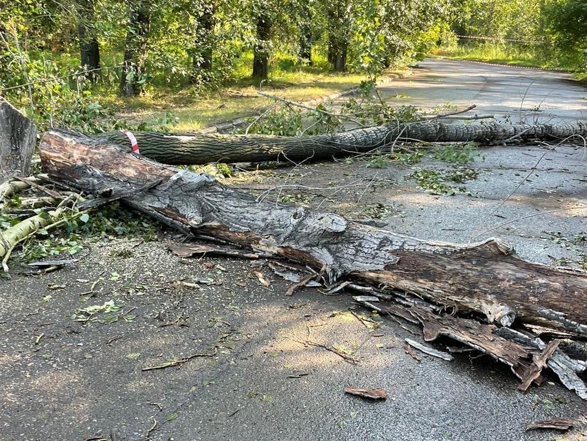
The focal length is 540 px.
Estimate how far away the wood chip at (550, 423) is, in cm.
257.6
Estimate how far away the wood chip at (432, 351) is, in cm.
318.6
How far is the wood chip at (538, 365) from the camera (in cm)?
292.4
